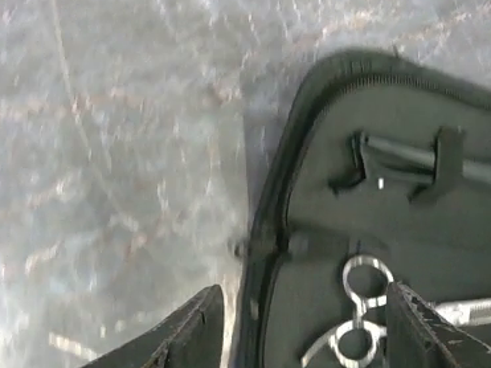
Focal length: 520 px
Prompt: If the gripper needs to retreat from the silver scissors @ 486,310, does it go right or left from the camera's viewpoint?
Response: Left

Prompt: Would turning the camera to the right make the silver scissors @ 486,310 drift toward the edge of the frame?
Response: No

